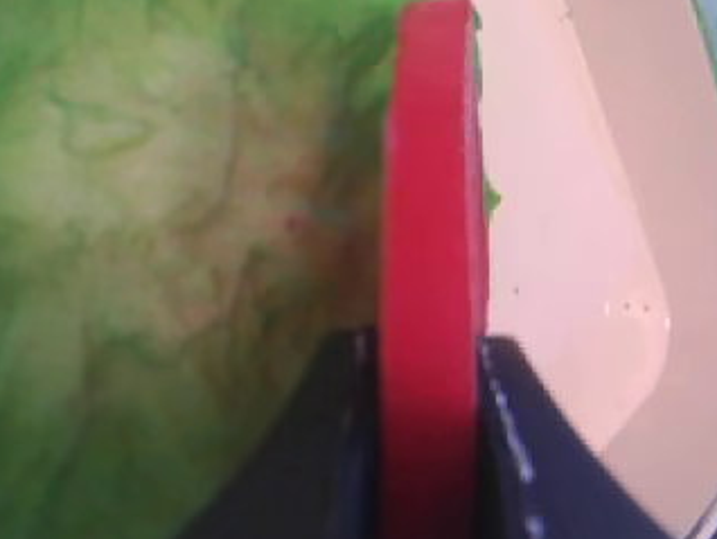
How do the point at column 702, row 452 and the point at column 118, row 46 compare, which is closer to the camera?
point at column 118, row 46

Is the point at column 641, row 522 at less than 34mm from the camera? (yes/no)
no

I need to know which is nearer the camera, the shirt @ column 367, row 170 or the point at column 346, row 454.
shirt not visible

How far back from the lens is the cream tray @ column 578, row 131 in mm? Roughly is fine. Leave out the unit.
231

